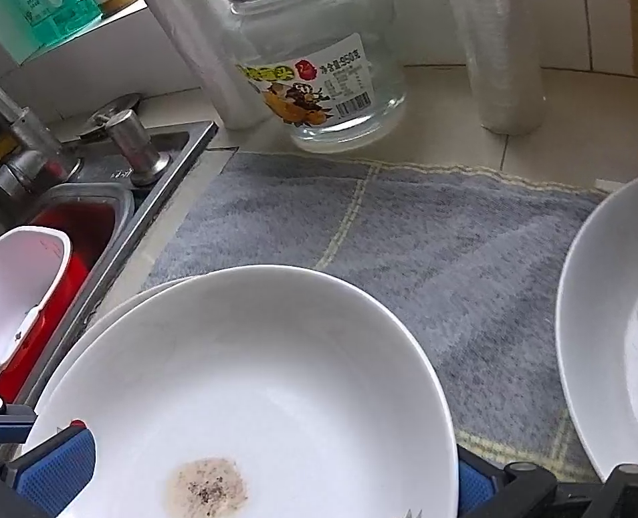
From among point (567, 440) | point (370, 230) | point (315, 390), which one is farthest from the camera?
point (370, 230)

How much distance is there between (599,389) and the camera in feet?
0.540

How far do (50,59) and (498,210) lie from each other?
1.852 ft

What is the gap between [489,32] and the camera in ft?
0.815

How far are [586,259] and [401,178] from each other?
0.432ft

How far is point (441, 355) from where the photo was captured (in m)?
0.210

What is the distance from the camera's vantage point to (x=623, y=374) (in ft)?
0.576

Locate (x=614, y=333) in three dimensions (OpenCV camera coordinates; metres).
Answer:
(0.127, 0.028, 0.185)

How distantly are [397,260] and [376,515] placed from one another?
15.4 centimetres

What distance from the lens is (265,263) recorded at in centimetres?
29.0

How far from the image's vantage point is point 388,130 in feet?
1.089

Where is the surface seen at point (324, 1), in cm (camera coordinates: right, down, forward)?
(0.7, -15.1, 26.5)

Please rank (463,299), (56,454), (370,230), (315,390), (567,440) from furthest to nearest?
(370,230) → (463,299) → (567,440) → (315,390) → (56,454)

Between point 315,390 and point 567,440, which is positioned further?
point 567,440

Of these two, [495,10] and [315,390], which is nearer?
[315,390]

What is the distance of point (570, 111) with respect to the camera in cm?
28.9

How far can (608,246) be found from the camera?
19.4cm

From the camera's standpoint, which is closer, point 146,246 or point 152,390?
point 152,390

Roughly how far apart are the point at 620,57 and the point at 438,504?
33.1 centimetres

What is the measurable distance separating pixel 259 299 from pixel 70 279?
0.265 metres

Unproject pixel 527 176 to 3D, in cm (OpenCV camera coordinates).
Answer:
(12.0, -4.9, 26.7)

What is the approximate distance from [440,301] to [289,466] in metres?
0.114

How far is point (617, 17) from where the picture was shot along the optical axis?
10.36 inches
